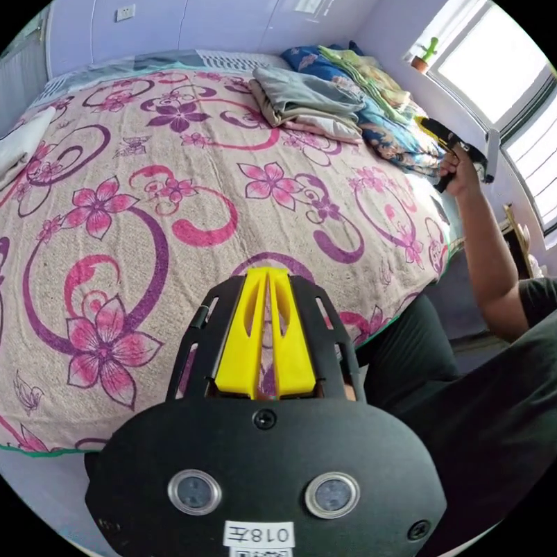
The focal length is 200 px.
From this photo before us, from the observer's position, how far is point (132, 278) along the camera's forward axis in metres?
0.22

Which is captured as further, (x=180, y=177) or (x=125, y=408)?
(x=180, y=177)

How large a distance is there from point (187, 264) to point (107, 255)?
0.13m

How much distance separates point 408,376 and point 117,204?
0.65 m

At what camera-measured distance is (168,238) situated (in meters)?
0.26

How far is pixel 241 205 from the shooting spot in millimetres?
323

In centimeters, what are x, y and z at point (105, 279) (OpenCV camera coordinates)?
(-23.7, 0.5, 20.2)

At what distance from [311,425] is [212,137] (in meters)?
0.51

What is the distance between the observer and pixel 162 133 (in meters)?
0.32

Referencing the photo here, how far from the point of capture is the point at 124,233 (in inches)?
9.18

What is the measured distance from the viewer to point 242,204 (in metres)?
0.32

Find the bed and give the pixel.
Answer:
[143, 159]

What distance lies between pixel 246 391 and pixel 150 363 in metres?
0.21

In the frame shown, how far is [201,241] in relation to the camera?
0.910 feet

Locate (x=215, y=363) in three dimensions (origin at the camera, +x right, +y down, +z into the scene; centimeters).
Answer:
(-2.4, 3.3, 6.9)

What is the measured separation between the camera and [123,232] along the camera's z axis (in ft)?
0.76

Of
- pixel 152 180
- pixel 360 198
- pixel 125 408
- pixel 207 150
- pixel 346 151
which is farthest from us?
pixel 346 151

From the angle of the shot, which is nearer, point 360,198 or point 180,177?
point 180,177
